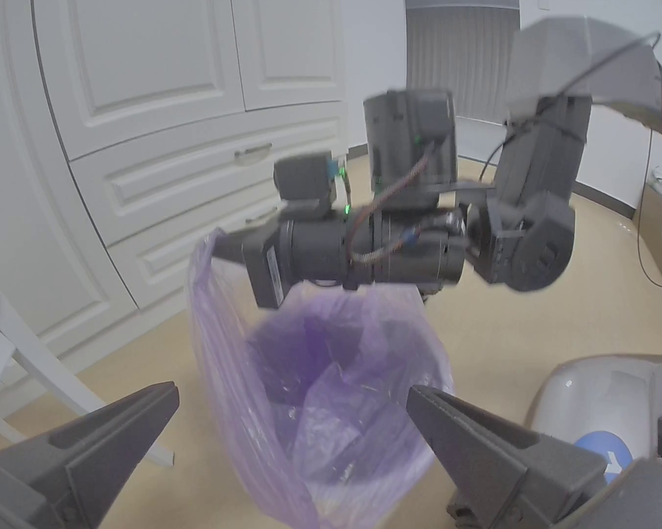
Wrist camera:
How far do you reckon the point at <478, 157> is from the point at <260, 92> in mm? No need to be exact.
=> 2234
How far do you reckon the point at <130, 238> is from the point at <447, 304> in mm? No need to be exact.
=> 774
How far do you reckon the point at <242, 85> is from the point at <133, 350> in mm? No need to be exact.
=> 697
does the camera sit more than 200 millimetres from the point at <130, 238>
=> yes
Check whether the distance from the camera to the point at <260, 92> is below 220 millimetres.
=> no
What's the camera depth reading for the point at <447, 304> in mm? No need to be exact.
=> 648
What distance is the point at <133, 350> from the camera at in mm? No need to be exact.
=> 491
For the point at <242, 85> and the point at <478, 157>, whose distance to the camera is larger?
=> point at <478, 157>
